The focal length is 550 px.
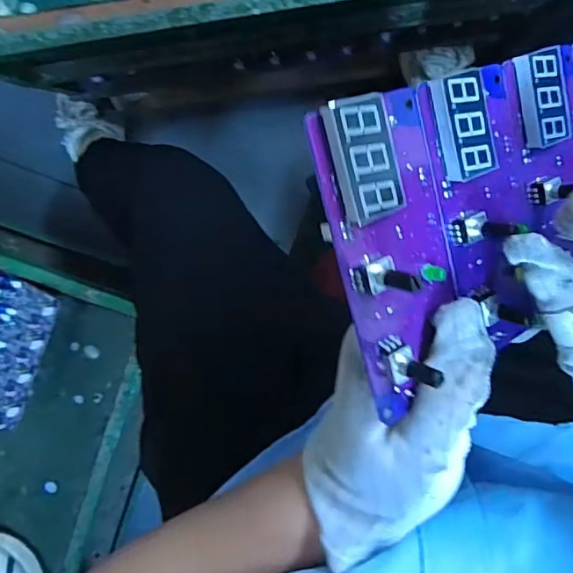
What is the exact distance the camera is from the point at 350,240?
18.6 centimetres

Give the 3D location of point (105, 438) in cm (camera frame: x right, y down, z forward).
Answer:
(-25.5, 21.2, 89.5)

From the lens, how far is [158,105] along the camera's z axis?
92.4 centimetres

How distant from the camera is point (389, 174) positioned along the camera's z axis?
0.589ft

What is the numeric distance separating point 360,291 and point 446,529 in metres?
0.125

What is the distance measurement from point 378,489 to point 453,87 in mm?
156

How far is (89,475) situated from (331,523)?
758mm

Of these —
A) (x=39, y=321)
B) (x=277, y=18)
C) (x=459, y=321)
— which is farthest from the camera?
(x=39, y=321)

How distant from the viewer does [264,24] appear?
2.098 ft

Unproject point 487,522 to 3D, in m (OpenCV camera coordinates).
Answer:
(0.090, 0.102, 0.251)

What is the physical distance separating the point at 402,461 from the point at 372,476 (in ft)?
0.058

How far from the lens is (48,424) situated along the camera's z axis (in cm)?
92.0

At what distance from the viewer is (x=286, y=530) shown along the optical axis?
0.269 meters

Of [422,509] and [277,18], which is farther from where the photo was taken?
[277,18]

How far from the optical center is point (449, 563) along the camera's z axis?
0.783ft

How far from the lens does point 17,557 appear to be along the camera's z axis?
92.2 cm

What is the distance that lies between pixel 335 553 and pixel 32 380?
74.8cm

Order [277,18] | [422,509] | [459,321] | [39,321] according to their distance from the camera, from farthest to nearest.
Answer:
[39,321] > [277,18] > [422,509] > [459,321]

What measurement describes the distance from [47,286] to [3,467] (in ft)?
0.953

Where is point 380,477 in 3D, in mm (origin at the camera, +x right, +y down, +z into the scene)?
(38, 71, 220)

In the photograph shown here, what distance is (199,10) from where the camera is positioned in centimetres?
52.3

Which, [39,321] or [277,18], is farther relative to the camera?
[39,321]
